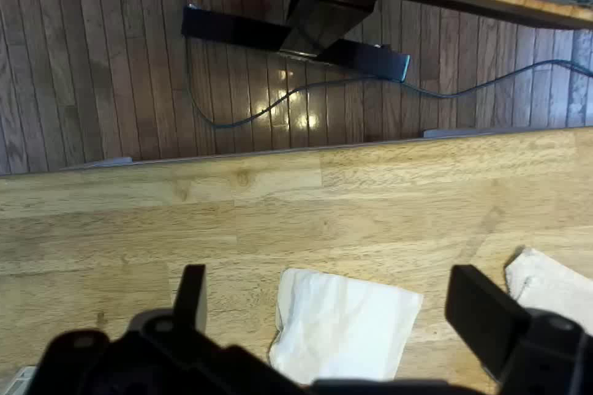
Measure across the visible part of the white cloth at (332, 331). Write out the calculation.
Actual size: about 15.7 cm
Endpoints: (275, 321), (403, 345)
Size in pixels = sqrt((403 - 275)^2 + (345 - 321)^2) = 130 px
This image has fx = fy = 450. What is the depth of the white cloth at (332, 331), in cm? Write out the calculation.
Distance from the camera = focal length * actual size / size in pixels = 450 * 15.7 / 130 = 54.3 cm
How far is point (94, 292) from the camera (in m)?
0.518
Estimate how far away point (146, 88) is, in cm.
133.3
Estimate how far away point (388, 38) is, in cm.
132.1
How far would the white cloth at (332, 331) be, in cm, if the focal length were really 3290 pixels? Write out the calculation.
Distance from the camera = focal length * actual size / size in pixels = 3290 * 15.7 / 130 = 397.3 cm
